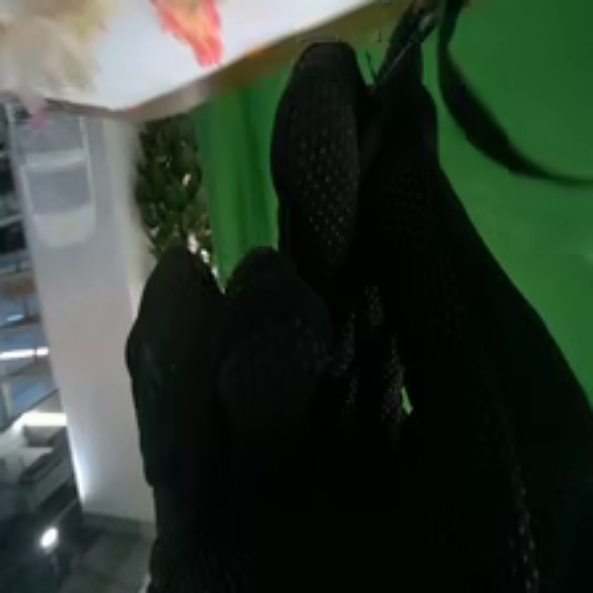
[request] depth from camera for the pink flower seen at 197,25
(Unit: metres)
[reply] 0.176 m
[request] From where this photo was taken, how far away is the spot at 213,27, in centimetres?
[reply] 17.9 cm
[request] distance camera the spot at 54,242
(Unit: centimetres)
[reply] 244.4 cm
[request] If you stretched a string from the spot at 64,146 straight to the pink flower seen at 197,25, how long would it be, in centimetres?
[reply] 287.6 cm
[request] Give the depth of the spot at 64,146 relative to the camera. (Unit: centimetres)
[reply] 234.8 cm
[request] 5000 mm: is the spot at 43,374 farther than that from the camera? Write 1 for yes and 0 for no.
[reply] 0
